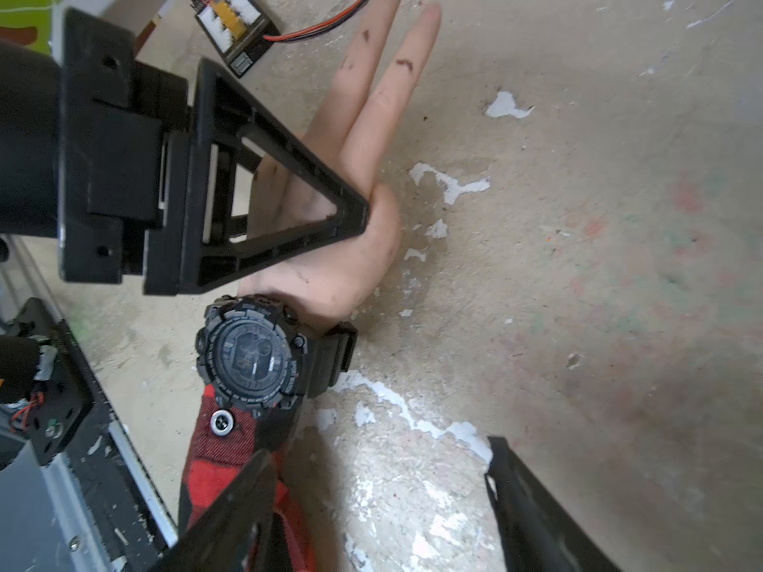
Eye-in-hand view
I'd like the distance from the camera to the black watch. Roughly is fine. 6 in.
